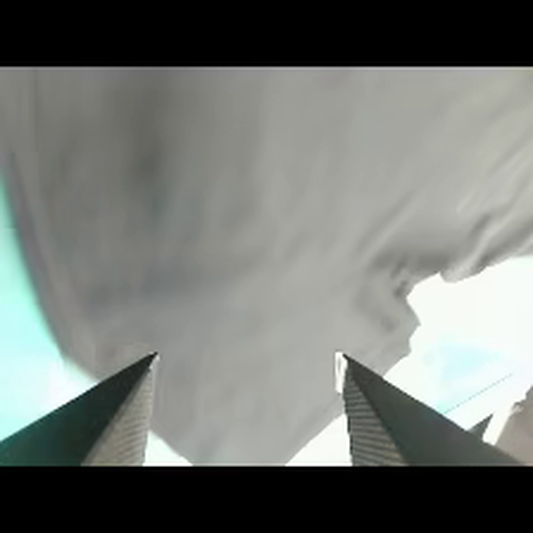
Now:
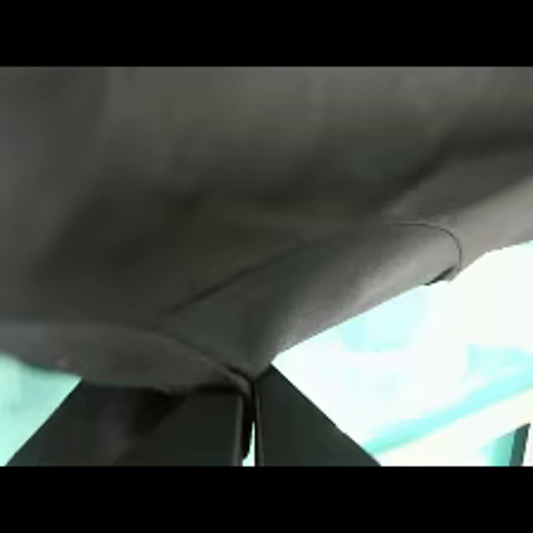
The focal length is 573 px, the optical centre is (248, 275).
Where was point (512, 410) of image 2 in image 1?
[489, 399]
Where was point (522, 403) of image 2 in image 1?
[497, 393]
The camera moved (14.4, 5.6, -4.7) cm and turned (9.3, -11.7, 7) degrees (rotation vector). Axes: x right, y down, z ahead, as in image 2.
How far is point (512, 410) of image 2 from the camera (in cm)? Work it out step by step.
Same point in image 1: (489, 399)
Lens distortion: small
Without the rotation = (489, 399) rotated by (-9.3, 11.7, -7) degrees = (682, 479)
Disparity in x = 682 - 512 = 170 px
Pixels from centre = 682 - 248 = 434 px
Depth = (focal length * move right - pixels from centre * move ahead) / disparity = (573 * 14.4 - 434 * (-4.7)) / 170 = (8251.2 - (-2039.8)) / 170 = 10291 / 170 = 60.5 cm
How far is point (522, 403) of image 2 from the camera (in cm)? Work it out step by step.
Same point in image 1: (497, 393)
Lens distortion: small
Without the rotation = (497, 393) rotated by (-9.3, 11.7, -7) degrees = (691, 471)
Disparity in x = 691 - 522 = 169 px
Pixels from centre = 691 - 248 = 443 px
Depth = (focal length * move right - pixels from centre * move ahead) / disparity = (573 * 14.4 - 443 * (-4.7)) / 169 = (8251.2 - (-2082.1)) / 169 = 10333.3 / 169 = 61.1 cm
